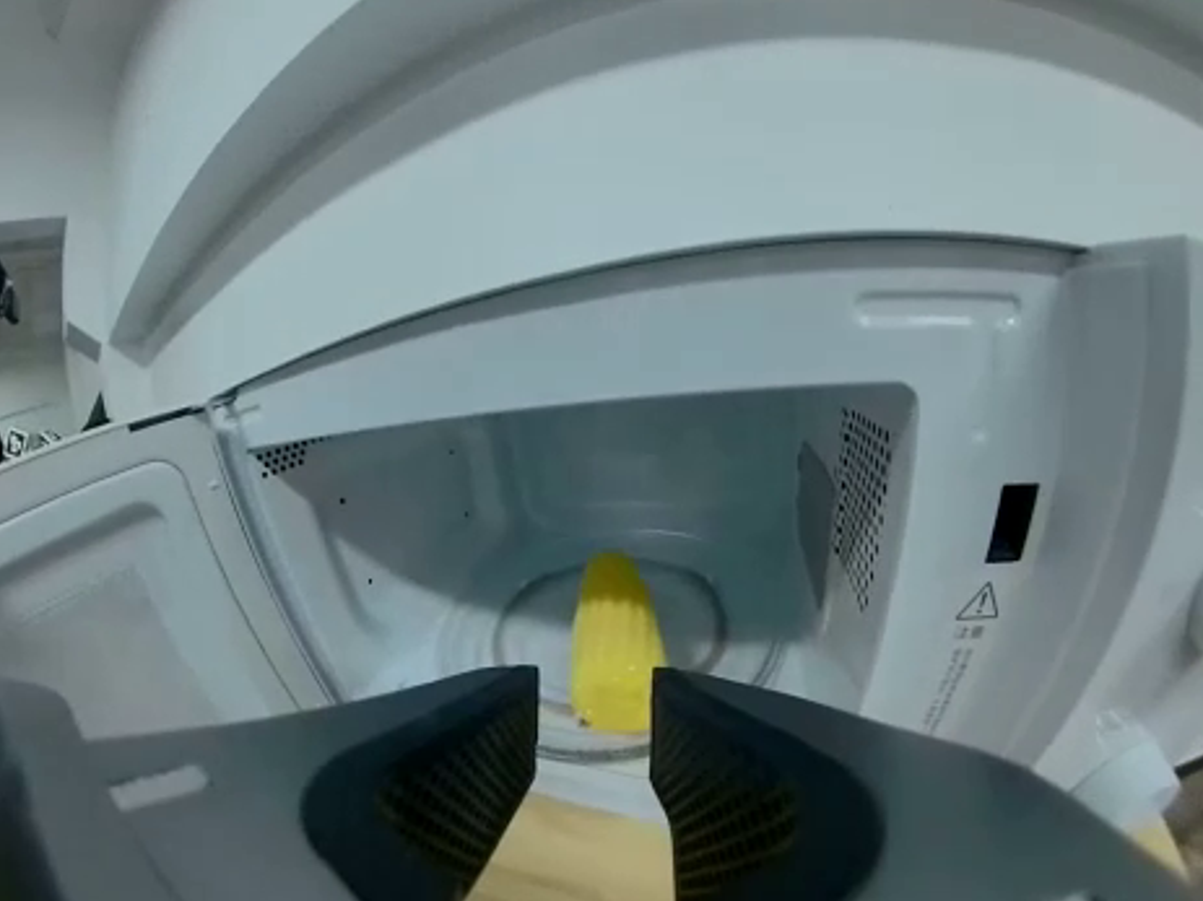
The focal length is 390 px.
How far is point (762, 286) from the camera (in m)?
0.08
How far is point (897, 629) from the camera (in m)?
0.09
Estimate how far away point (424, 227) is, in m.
0.50
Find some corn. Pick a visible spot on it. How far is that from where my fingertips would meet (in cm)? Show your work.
Where the fingertips would meet: pixel (573, 672), depth ≈ 10.7 cm
Corn: pixel (617, 645), depth ≈ 20.0 cm
Ahead = object depth − fingertip depth = 20.0 − 10.7 = 9.3 cm
Right of the fingertips ≈ 1.7 cm
Down from the fingertips ≈ 3.1 cm
Straight-line distance = √(ahead² + right² + down²) = √(9.3² + 1.7² + 3.1²) = 9.9 cm
